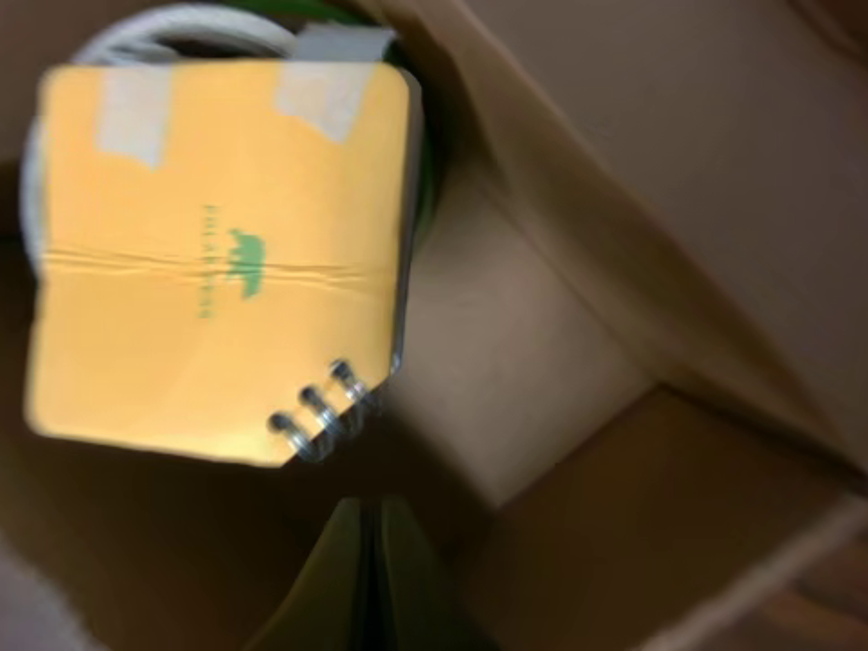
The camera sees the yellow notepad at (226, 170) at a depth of 10.7 centimeters.
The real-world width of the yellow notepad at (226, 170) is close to 7.0 centimeters.
